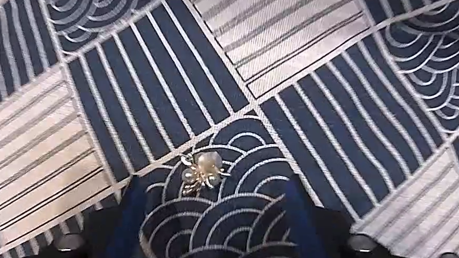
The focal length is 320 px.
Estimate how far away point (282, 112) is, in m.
0.146
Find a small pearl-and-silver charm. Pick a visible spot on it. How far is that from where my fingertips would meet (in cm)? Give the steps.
Where the fingertips would meet: pixel (215, 186), depth ≈ 12.9 cm
Small pearl-and-silver charm: pixel (204, 168), depth ≈ 14.0 cm
Ahead = object depth - fingertip depth = 14.0 - 12.9 = 1.1 cm
Right of the fingertips ≈ -0.5 cm
Down from the fingertips ≈ -0.5 cm
Distance = √(ahead² + right² + down²) = √(1.1² + (-0.5)² + (-0.5)²) = 1.3 cm
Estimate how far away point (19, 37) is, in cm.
17.0
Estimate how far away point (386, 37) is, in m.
0.148
